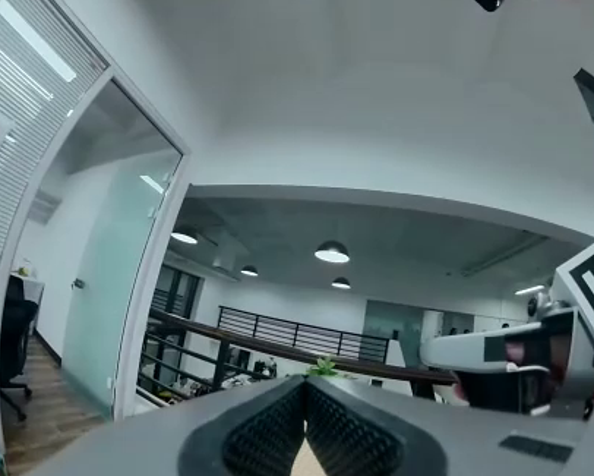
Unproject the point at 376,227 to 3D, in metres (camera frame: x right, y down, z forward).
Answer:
(1.830, -0.259, 4.922)

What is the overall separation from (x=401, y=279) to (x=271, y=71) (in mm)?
6037

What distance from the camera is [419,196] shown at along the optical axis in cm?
147.5

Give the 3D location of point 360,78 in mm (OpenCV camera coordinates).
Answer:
(662, -1724, 2088)

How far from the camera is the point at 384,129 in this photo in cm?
175.7

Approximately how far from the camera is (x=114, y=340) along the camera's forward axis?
4.230ft

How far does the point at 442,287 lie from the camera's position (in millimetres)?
5754

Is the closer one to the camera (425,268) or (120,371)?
(120,371)

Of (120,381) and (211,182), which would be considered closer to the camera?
(120,381)

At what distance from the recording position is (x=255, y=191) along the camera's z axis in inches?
74.65

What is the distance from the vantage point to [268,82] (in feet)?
7.834

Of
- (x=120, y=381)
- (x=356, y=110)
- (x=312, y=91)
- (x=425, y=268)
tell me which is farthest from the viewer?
(x=425, y=268)

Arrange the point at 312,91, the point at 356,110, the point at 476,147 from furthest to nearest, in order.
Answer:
the point at 312,91 > the point at 356,110 > the point at 476,147

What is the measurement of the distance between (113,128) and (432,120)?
8.549 feet

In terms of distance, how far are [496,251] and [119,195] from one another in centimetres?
710.2

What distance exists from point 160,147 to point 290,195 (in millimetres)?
1199

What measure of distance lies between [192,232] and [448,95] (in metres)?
4.397

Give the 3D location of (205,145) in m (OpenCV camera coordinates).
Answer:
(-0.908, -0.939, 2.080)

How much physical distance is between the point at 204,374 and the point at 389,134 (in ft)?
24.662

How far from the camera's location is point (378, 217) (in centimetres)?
456.7

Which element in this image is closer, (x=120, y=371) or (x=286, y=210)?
(x=120, y=371)

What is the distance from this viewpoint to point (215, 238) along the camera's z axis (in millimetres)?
5095

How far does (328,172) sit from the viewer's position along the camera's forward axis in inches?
66.94
